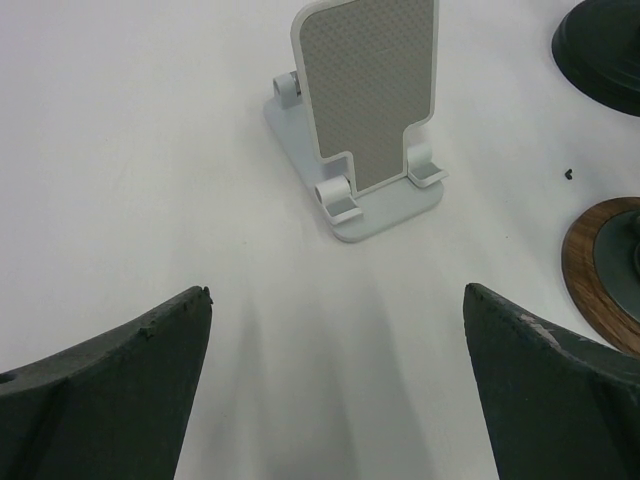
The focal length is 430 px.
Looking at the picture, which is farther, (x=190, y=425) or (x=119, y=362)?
(x=190, y=425)

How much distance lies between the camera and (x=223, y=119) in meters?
0.271

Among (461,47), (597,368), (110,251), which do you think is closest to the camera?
(597,368)

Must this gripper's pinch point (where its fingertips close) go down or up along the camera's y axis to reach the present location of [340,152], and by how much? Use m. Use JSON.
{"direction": "up", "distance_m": 0.060}

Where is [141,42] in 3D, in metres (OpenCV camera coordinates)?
(-0.126, -0.140, 0.311)

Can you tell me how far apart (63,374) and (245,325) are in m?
0.127

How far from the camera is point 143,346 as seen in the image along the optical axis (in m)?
0.098

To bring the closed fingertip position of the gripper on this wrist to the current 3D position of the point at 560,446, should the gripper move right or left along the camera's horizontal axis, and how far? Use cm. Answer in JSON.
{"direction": "right", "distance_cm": 4.1}

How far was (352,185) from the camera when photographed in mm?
218

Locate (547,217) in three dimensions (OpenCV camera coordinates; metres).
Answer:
(0.123, -0.012, 0.227)

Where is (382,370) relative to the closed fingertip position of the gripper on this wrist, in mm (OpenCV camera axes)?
(22, 39, 42)

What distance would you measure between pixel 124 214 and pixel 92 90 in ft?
0.348

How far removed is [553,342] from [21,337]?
8.79 inches

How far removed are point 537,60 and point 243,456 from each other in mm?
302

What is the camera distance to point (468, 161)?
0.248 m

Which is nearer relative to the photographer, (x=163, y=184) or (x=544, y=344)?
(x=544, y=344)

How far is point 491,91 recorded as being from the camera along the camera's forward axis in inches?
10.89

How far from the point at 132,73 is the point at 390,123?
0.193m

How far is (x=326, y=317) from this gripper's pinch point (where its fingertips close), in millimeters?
59

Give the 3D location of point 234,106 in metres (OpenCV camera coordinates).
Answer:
(-0.054, -0.085, 0.277)

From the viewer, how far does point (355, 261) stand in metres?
0.219

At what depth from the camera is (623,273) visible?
199mm

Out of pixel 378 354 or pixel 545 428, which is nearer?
pixel 545 428

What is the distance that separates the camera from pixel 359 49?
0.562ft

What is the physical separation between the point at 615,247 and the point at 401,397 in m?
0.131

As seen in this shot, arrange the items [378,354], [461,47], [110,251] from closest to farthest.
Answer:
[378,354] < [110,251] < [461,47]

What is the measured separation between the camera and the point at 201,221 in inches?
9.22
